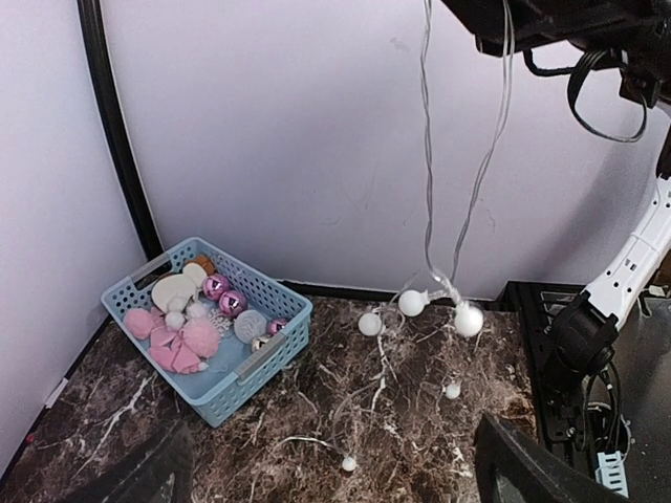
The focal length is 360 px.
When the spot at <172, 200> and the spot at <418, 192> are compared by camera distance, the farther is the spot at <172, 200>.
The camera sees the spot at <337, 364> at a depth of 493 millimetres.
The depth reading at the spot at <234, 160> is 578 millimetres.
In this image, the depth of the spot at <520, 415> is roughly 394 millimetres.
